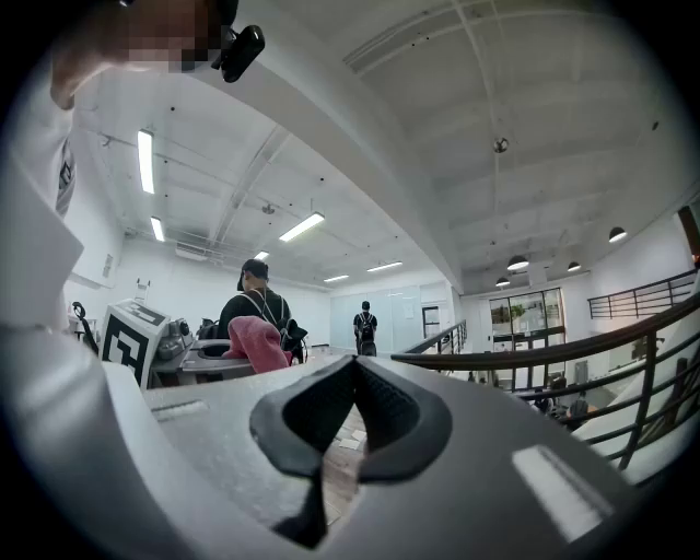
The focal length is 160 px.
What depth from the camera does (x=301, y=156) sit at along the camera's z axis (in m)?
2.188

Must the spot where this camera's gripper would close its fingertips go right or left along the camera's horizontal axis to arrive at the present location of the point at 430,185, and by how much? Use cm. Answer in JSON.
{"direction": "right", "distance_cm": 142.6}

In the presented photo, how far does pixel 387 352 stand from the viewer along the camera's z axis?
17.775 ft

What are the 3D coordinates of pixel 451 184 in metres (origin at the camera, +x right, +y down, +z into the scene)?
(1.863, -1.767, 2.725)

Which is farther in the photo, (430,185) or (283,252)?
(283,252)

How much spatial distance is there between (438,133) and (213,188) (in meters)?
3.942

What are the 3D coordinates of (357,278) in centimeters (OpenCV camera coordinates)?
(6.9, 14.5, 687.4)

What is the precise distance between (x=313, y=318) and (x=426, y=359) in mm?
6464

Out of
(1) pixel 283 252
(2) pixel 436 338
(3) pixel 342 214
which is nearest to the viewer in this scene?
(2) pixel 436 338

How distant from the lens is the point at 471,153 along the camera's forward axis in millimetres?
2001

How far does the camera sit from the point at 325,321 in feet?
23.632

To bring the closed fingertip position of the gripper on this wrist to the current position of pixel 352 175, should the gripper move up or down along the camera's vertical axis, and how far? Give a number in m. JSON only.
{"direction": "up", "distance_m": 0.714}

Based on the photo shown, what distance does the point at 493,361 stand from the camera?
62.5 centimetres

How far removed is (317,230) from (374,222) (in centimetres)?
155.1

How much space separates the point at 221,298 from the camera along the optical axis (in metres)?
4.412

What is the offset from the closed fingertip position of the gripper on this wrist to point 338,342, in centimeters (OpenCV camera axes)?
(-70.9, 282.2, 655.4)

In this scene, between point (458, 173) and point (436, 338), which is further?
point (458, 173)

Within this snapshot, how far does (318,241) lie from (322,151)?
427.7 cm

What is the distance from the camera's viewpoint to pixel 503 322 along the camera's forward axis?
5648 millimetres

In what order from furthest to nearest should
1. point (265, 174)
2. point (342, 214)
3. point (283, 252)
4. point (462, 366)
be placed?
point (283, 252), point (342, 214), point (265, 174), point (462, 366)

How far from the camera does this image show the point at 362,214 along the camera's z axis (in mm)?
3788

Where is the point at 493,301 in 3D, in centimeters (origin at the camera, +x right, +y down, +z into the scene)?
(618.5, 118.7, 608.9)

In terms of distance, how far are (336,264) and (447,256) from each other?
466.1cm

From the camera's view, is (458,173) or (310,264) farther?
(310,264)

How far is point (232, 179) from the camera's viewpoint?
7.449ft

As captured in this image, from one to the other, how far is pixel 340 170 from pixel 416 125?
1.780 meters

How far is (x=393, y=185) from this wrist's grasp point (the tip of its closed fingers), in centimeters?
125.3
